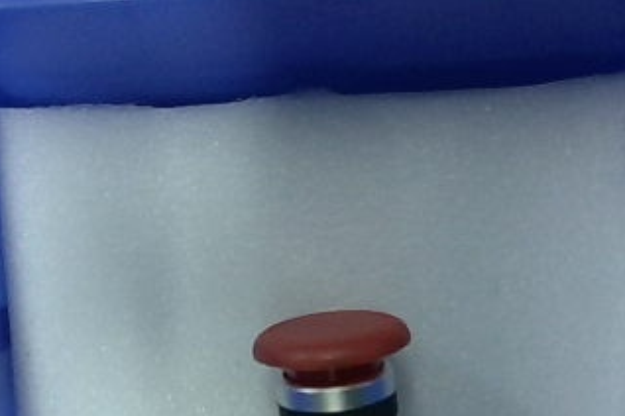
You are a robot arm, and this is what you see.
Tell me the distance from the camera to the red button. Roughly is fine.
Approximately 8 in
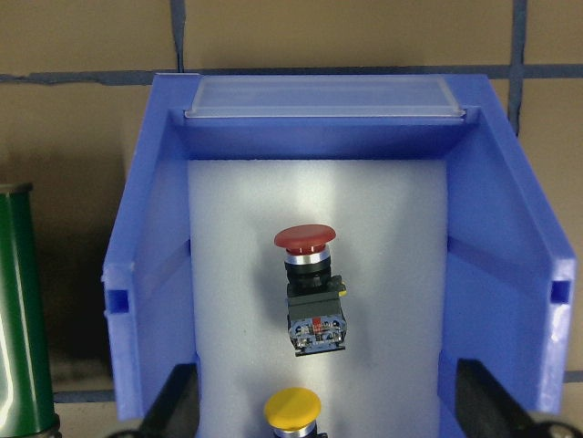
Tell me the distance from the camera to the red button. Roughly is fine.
Approximately 10 in
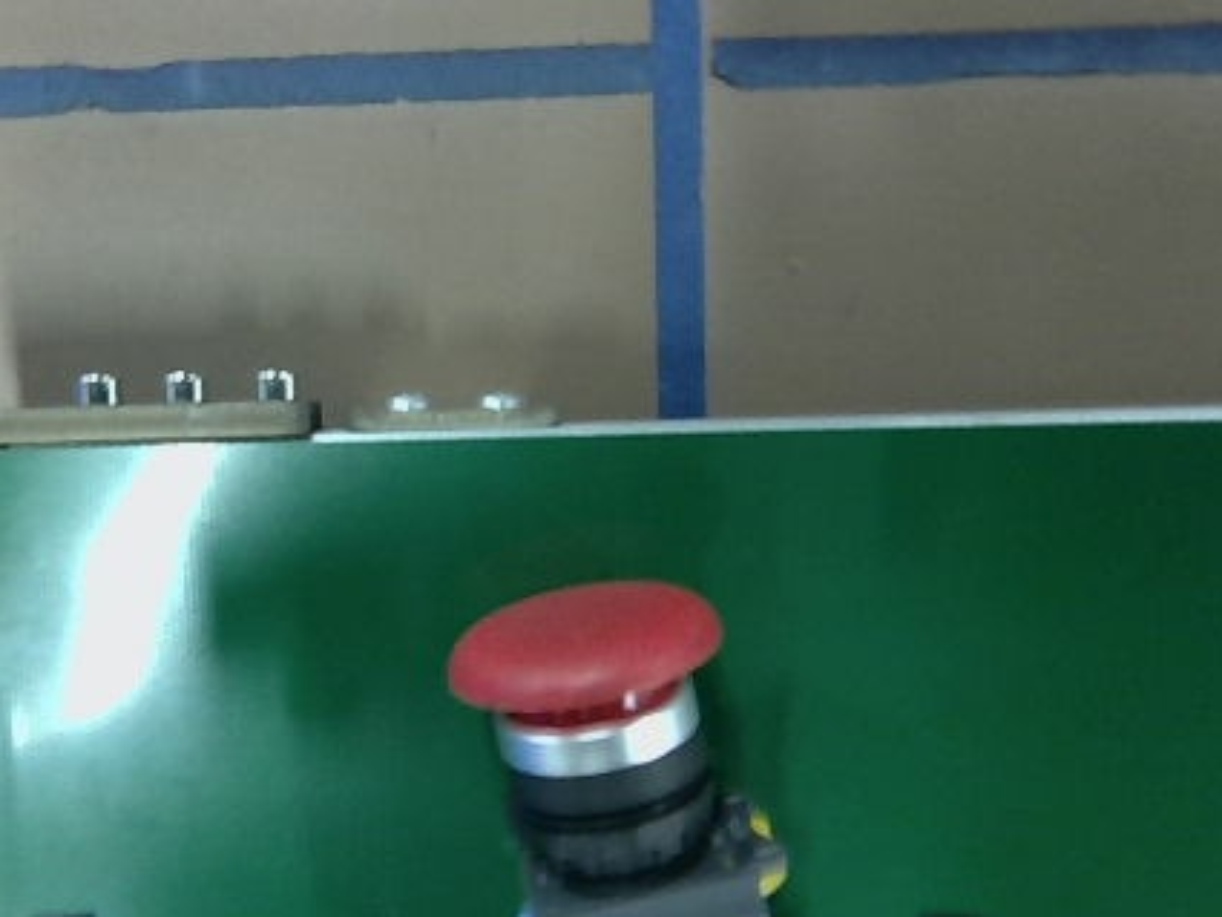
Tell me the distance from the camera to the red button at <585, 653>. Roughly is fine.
Approximately 8 in
